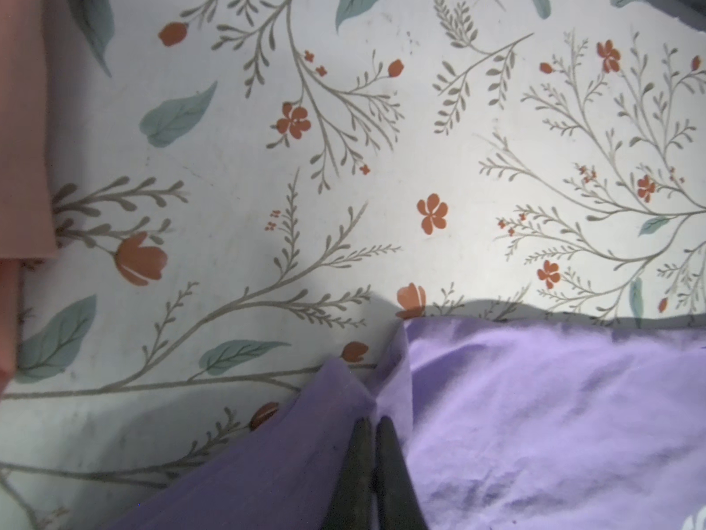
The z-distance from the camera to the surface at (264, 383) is 12.0 cm.
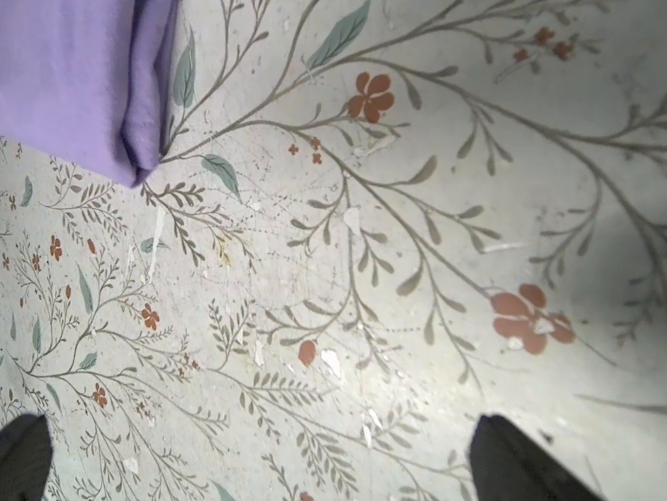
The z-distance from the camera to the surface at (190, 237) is 20.1 cm.
